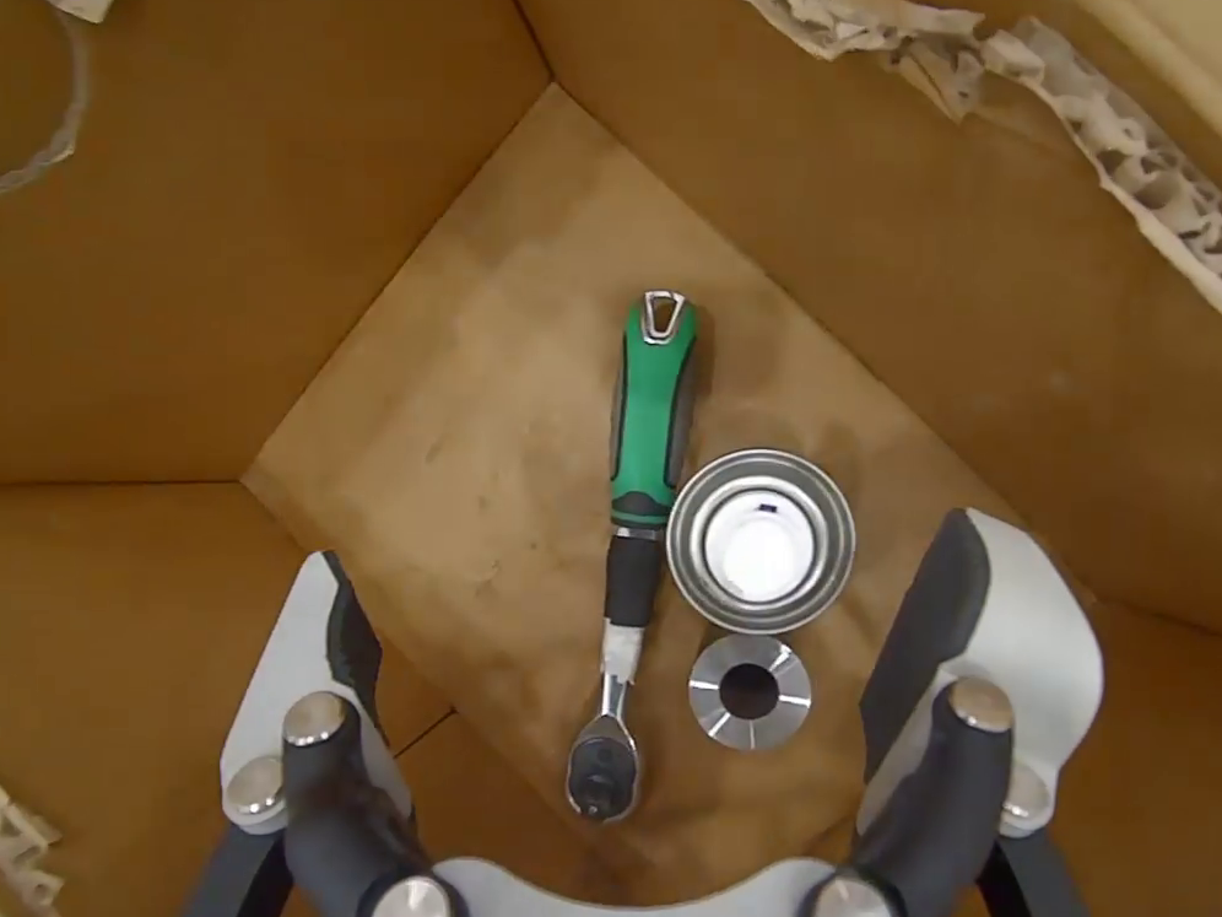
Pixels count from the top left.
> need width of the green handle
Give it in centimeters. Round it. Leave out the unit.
3
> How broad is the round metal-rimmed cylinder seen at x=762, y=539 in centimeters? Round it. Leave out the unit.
6
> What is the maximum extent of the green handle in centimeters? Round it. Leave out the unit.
9
